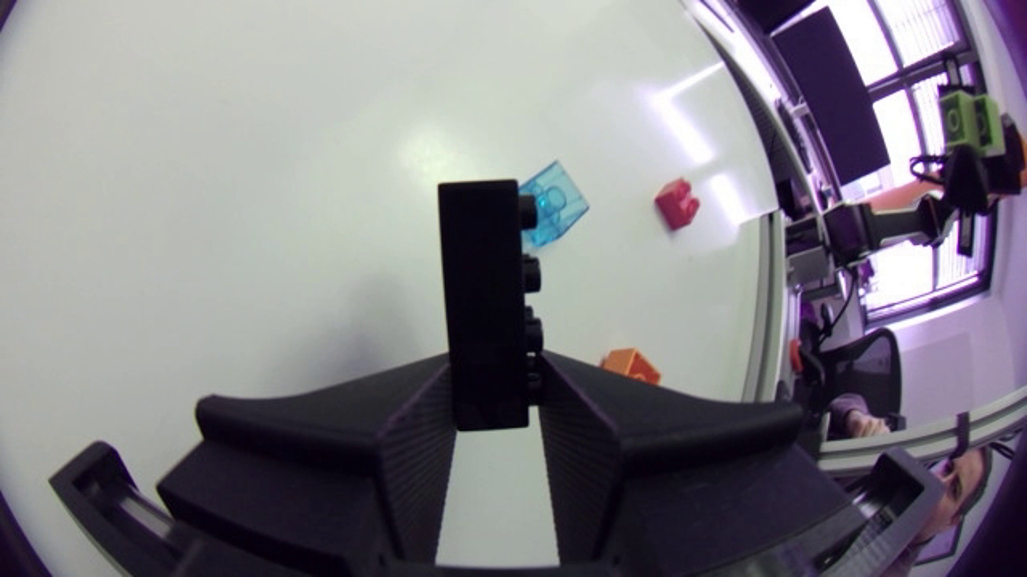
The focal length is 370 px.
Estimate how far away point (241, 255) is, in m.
0.119
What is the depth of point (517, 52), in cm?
23.2
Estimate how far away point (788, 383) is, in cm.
29.4
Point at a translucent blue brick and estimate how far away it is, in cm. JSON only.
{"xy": [562, 205], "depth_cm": 18.5}
